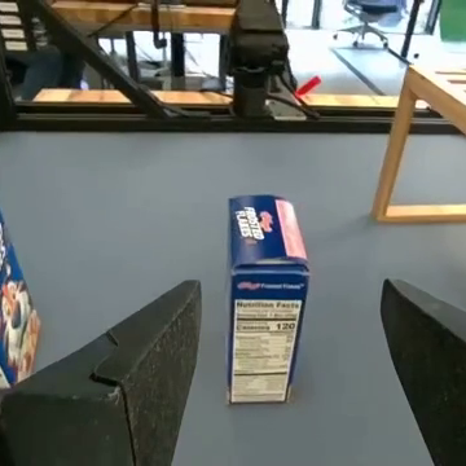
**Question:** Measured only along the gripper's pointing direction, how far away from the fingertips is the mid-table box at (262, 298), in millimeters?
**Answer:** 103 mm

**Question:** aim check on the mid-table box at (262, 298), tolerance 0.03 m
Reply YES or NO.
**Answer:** NO

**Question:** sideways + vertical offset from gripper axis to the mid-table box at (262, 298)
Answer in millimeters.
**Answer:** left 10 mm / down 58 mm

